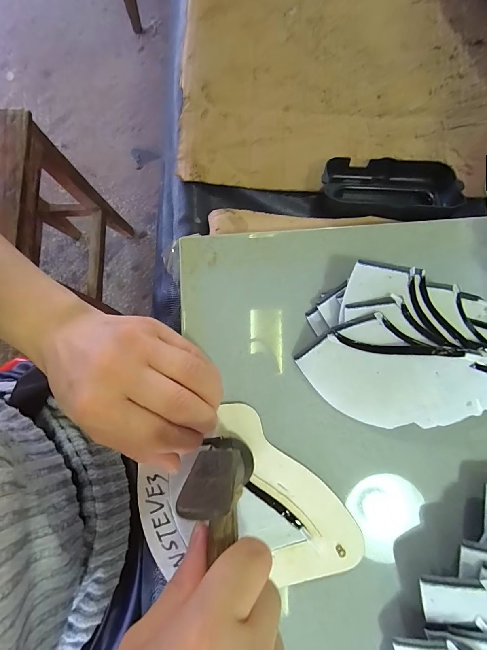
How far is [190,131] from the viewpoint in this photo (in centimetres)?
28.4

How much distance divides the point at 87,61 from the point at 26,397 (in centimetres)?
138.3

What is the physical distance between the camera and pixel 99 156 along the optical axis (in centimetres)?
108.6

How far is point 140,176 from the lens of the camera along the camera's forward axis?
1.066 m

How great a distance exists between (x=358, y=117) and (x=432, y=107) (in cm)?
7.1

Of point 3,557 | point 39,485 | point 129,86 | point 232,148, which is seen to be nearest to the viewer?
point 3,557

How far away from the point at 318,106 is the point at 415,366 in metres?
0.260

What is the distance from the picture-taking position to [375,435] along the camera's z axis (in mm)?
207

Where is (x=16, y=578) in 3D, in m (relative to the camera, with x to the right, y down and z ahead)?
(-0.117, 0.131, 0.158)

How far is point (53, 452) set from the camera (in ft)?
0.889

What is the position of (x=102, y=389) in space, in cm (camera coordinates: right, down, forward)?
(-7.3, 3.3, 15.9)

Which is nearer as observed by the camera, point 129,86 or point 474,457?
point 474,457

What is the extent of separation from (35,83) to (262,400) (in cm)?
153.3

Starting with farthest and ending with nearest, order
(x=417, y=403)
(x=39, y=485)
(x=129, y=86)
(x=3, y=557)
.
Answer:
(x=129, y=86) > (x=39, y=485) > (x=417, y=403) > (x=3, y=557)

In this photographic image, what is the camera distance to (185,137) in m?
0.279

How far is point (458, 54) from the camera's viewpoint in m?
0.300

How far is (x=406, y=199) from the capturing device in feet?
0.899

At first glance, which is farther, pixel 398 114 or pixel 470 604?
pixel 398 114

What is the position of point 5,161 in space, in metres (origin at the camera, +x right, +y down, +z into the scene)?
(-0.444, -0.305, 0.572)

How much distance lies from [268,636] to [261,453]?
8.6cm

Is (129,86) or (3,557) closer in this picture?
(3,557)

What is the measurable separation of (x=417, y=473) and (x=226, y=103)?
1.121 ft

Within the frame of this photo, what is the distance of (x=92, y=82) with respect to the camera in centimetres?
110.0
